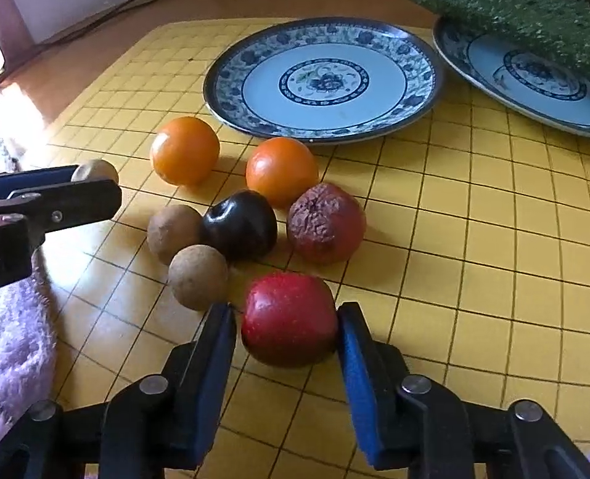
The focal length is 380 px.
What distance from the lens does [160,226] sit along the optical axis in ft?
0.47

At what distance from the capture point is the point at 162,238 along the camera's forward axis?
143 millimetres

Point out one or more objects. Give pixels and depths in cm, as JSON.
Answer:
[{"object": "dark purple plum", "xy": [241, 225], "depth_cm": 13.7}, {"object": "wrinkled dark-red fruit", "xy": [326, 223], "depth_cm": 13.1}, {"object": "red fruit", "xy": [289, 326], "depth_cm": 10.0}, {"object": "empty blue-patterned plate", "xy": [224, 104], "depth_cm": 20.5}]

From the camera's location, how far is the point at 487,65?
21.1cm

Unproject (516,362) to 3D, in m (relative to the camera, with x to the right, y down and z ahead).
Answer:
(0.081, 0.046, 0.117)

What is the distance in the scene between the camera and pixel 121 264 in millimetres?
163

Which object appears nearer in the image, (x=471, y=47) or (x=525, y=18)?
(x=525, y=18)

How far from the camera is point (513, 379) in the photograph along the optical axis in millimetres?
113

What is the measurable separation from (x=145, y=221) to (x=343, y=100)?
127mm

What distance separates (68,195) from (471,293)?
15.9 centimetres

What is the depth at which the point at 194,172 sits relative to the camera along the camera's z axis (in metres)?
0.17

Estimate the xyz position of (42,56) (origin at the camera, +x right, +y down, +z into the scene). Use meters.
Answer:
(-0.333, -0.236, 0.374)

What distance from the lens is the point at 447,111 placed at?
0.20 metres

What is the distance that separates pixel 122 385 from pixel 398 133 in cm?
17.7

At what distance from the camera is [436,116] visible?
194 mm

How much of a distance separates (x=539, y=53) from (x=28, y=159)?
36.6cm

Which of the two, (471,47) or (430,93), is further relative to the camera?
(471,47)

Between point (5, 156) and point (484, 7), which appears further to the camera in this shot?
point (5, 156)
